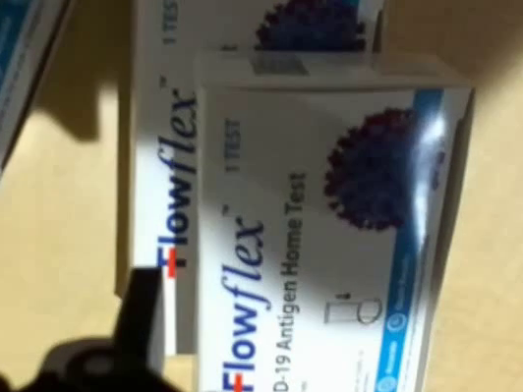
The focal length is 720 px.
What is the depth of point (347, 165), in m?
0.17
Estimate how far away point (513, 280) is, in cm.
27.7
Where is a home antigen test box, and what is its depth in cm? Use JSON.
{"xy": [331, 135], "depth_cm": 16.6}
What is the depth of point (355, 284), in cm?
18.6
